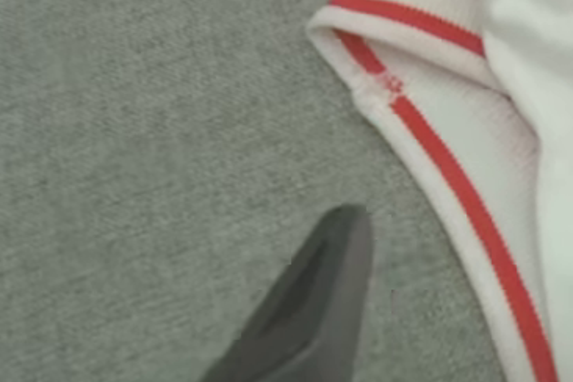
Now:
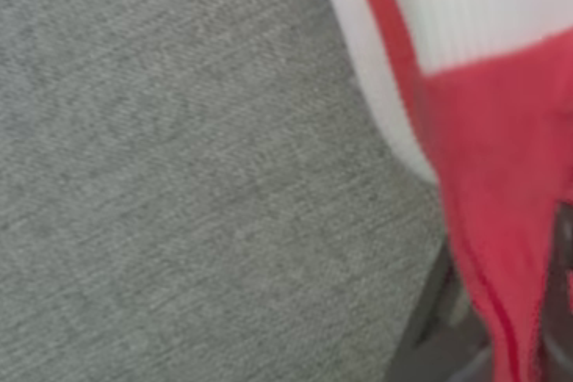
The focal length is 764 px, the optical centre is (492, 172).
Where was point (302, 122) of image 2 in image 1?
out of view
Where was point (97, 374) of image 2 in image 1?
out of view
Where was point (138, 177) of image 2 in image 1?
out of view
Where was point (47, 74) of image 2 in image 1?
out of view
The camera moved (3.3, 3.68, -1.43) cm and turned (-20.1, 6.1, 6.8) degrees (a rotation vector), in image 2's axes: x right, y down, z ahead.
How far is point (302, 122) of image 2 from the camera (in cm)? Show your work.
Match in image 1: out of view, so can't triangulate
Estimated depth ≈ 13.9 cm
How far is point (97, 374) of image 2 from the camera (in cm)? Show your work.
Match in image 1: out of view, so can't triangulate
Estimated depth ≈ 13.4 cm
